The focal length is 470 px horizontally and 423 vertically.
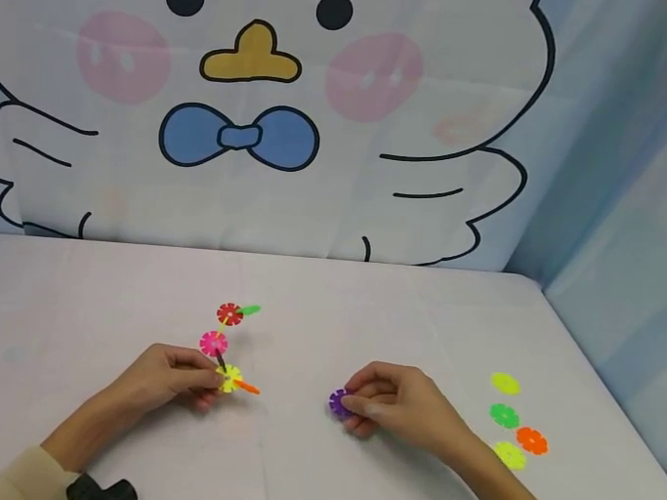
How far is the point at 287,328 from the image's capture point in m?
0.652

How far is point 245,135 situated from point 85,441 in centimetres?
44.5

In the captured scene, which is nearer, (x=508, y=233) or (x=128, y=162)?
(x=128, y=162)

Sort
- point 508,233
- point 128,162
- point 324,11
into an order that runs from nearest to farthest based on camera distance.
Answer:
point 324,11 < point 128,162 < point 508,233

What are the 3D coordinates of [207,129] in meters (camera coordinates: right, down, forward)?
(-0.165, -0.177, 0.604)

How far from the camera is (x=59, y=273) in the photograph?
61.0 cm

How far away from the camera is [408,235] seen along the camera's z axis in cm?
78.4

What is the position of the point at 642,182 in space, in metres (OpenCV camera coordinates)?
(0.350, -0.090, 0.656)

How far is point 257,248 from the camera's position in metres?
0.760

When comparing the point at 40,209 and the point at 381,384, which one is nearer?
the point at 381,384

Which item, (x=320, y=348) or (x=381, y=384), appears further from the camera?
(x=320, y=348)

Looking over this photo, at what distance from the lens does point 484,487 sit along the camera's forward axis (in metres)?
0.480

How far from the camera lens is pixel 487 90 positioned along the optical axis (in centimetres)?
62.6

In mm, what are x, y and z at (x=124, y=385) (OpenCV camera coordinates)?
(-209, 153, 452)

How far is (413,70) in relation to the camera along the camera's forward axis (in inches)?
23.31

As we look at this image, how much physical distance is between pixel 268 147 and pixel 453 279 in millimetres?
382

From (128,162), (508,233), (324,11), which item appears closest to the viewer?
(324,11)

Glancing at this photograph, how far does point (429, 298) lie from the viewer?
30.34 inches

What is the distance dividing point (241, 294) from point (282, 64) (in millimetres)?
349

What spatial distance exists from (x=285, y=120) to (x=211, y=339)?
1.076ft

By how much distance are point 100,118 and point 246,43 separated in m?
0.214

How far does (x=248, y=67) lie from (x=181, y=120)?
0.366 feet

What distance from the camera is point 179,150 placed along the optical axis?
24.02 inches
